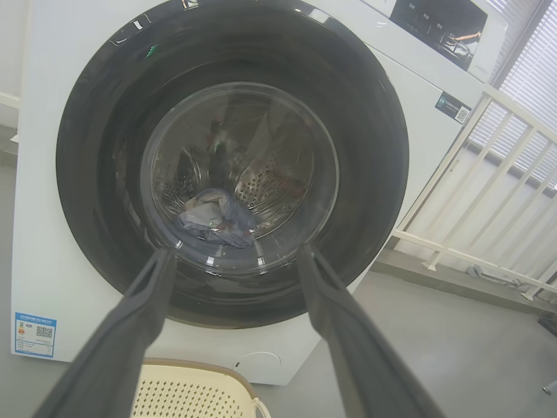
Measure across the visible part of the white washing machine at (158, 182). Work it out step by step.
Real span ≈ 58.7 cm
Edge pixels: (17, 176), (418, 194)
Span in pixels = √((418 - 17)² + (194 - 176)²) = 401 px
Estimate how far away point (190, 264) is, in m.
0.444
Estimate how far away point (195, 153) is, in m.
0.416
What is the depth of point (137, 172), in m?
0.380
